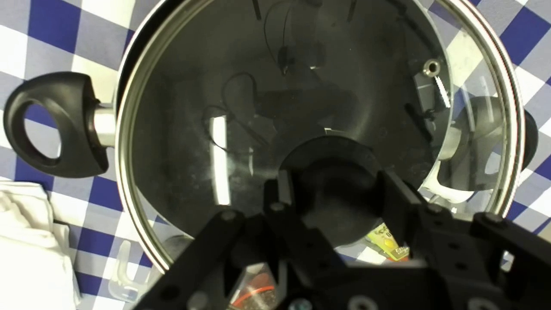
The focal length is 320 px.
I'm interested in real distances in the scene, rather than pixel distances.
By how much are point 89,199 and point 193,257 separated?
1.173ft

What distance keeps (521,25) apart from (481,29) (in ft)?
0.62

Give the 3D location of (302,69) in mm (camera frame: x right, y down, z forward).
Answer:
(15, -50, 184)

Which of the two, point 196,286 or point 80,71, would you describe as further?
point 80,71

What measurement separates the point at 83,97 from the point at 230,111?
0.11 metres

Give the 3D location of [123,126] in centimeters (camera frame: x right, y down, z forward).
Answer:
(-9.0, -1.8, 18.7)

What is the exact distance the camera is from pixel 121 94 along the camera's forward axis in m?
0.19

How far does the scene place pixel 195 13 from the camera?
0.17 m

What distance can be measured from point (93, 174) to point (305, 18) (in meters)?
0.20

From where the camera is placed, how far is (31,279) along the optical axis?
0.39 metres

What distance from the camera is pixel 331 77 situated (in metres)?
0.19

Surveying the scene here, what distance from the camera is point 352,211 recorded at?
5.95 inches

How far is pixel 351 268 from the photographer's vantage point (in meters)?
0.09

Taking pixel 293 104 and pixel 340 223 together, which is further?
pixel 293 104

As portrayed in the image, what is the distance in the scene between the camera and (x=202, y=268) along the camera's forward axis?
9.3cm

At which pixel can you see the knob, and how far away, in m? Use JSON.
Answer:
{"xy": [334, 184], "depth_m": 0.148}

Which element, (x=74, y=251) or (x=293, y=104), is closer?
(x=293, y=104)

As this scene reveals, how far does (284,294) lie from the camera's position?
10.6cm
